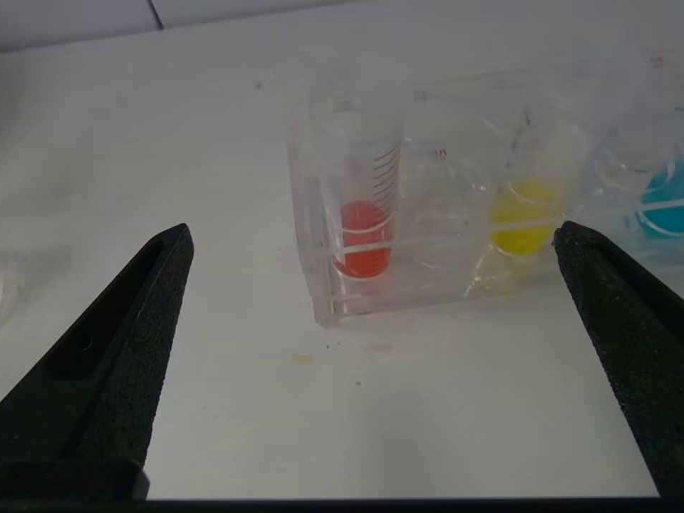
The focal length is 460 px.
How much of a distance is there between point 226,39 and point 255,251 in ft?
0.614

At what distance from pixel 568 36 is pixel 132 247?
33.2cm

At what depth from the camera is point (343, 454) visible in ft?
0.695

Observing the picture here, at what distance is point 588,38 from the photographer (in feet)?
1.074

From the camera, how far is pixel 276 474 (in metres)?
0.209

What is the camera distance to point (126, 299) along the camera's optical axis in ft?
0.297

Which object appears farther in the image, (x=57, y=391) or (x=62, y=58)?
(x=62, y=58)

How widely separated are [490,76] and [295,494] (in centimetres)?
28.4

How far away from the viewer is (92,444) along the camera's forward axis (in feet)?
0.224

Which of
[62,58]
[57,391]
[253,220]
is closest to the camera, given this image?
[57,391]

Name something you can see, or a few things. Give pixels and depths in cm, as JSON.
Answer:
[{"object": "blue tube", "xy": [679, 193], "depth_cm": 21.1}]

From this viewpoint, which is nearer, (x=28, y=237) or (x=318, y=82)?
(x=28, y=237)

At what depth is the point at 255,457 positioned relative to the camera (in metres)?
0.213

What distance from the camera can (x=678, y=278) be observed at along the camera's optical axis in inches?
9.61

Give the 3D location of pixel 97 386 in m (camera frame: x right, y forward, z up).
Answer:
(-0.038, 0.072, -0.020)

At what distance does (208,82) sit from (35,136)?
12.5cm

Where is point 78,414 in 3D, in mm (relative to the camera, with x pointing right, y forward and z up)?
(-39, 67, -23)

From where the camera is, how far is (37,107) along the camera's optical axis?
327 millimetres
